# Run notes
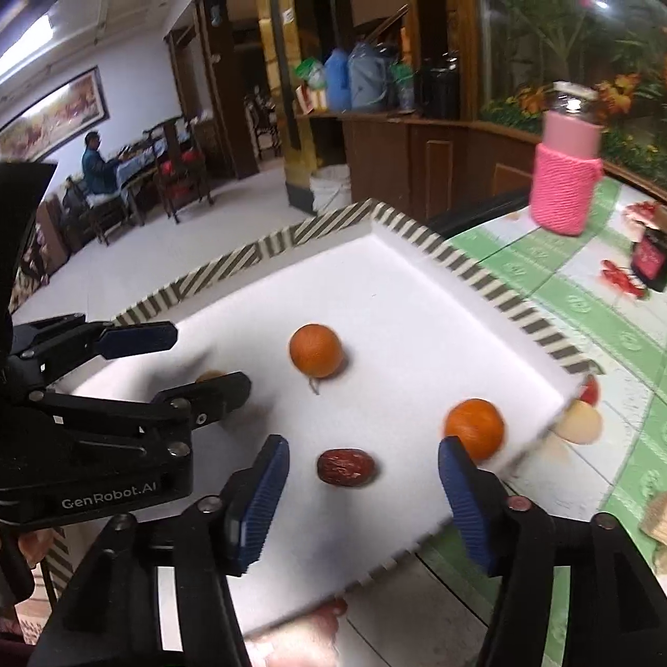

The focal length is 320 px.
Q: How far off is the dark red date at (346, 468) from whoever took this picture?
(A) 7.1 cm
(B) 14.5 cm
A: B
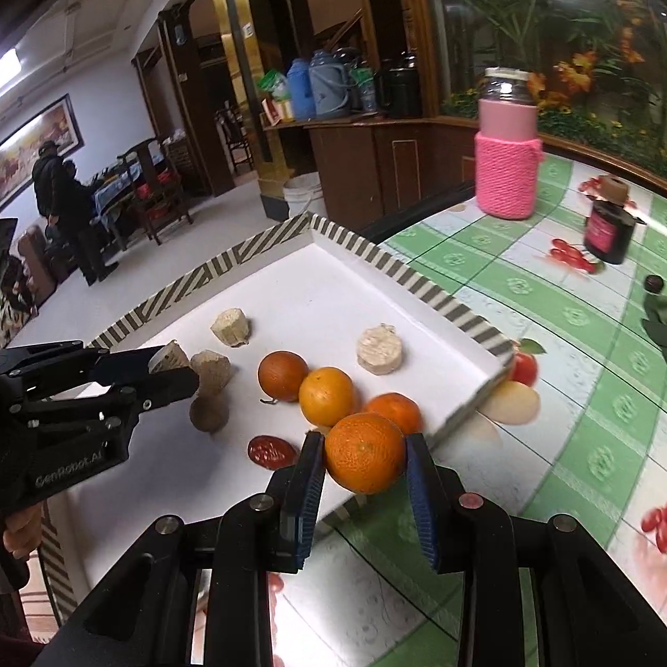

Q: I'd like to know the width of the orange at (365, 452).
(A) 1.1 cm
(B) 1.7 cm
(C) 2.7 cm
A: C
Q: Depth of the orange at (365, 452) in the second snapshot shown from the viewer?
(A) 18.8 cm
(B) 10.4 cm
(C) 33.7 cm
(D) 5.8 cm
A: B
